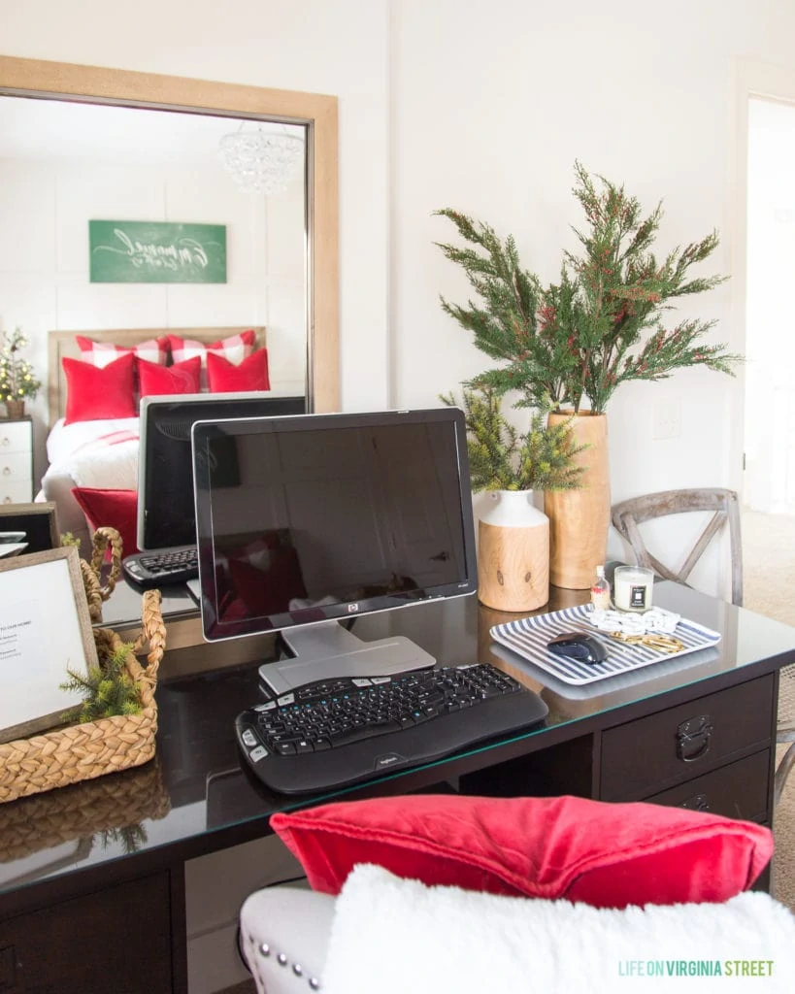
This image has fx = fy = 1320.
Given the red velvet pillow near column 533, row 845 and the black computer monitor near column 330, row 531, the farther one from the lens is the black computer monitor.
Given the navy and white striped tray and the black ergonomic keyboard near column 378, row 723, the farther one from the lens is the navy and white striped tray.
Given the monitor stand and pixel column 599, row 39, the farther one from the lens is pixel column 599, row 39.
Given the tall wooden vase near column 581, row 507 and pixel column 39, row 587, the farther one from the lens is the tall wooden vase near column 581, row 507.
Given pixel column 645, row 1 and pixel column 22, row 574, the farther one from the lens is pixel column 645, row 1.
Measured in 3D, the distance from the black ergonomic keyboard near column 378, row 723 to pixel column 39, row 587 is 53 cm.
